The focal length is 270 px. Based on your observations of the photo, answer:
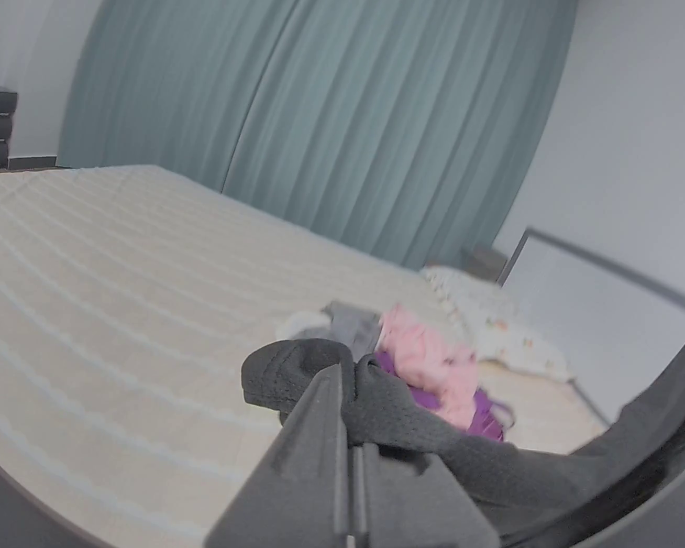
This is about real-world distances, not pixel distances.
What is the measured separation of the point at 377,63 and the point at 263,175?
3.045 feet

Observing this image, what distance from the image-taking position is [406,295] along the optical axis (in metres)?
1.009

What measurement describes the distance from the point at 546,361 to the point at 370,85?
1536 millimetres

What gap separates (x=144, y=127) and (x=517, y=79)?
7.908 ft

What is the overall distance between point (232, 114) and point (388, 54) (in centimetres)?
96.8

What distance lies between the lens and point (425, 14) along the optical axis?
1.087 meters

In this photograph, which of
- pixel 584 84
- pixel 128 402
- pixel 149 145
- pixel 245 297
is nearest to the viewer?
pixel 128 402

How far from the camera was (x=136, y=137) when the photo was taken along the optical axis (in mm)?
1396

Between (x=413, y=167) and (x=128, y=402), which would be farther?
(x=413, y=167)

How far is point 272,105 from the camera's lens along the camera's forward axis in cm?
132.0

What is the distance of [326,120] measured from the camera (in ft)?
4.461

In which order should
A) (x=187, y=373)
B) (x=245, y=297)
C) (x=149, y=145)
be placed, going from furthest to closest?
(x=149, y=145) → (x=245, y=297) → (x=187, y=373)

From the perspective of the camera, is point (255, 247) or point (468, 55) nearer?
point (255, 247)

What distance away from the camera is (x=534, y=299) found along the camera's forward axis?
1.059m

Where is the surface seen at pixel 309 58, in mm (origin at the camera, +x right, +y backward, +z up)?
(-197, -1221, 1191)

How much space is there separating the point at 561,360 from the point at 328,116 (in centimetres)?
157.2

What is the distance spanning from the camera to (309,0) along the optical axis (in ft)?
3.530

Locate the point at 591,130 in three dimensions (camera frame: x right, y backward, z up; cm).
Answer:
(123.8, -90.7, 66.2)

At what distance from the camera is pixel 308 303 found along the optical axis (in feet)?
2.236

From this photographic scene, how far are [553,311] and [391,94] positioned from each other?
1.348 metres

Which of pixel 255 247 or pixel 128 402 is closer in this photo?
pixel 128 402

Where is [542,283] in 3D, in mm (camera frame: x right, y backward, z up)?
(888, -1045, -68)

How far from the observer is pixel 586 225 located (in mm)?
893
